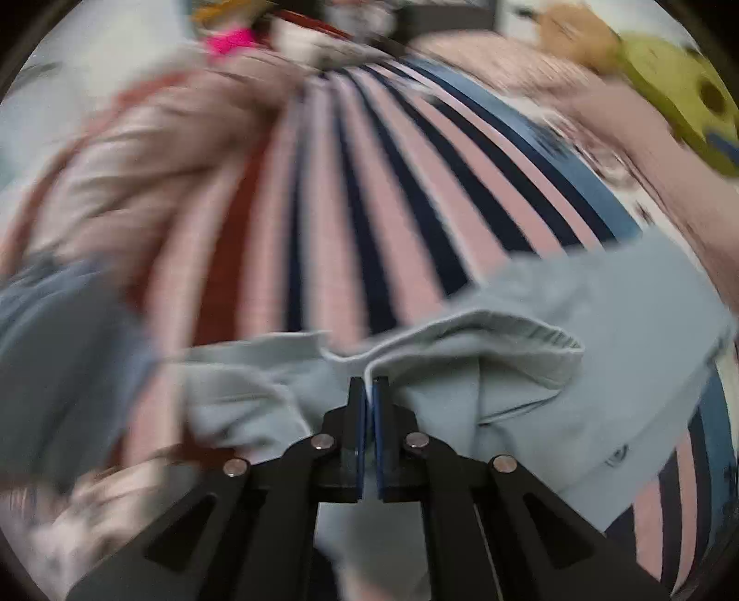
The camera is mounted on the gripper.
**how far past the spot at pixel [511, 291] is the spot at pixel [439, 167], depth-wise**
121 mm

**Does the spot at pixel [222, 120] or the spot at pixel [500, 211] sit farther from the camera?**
the spot at pixel [222, 120]

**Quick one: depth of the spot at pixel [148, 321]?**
266 mm

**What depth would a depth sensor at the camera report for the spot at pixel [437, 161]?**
331 mm

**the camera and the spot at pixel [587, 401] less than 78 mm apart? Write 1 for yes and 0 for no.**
0

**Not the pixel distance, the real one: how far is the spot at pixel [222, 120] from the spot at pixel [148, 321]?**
379 mm

